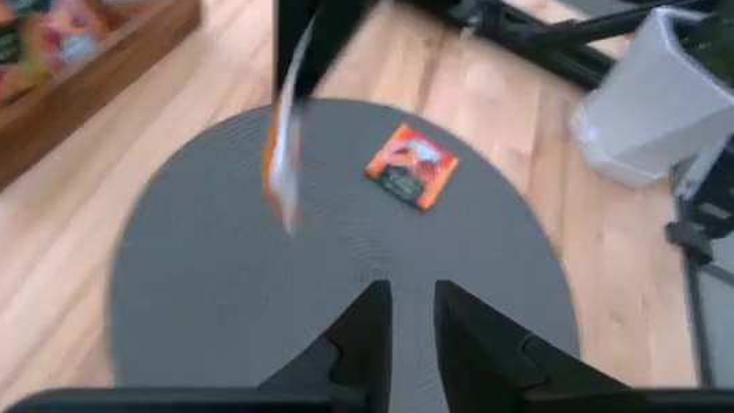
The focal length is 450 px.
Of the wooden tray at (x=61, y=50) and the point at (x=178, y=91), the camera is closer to the wooden tray at (x=61, y=50).
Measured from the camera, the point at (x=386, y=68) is 486 mm away.
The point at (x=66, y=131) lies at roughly 333 mm from the camera.
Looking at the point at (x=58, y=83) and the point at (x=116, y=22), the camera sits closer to the point at (x=58, y=83).
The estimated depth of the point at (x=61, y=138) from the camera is 330 mm.
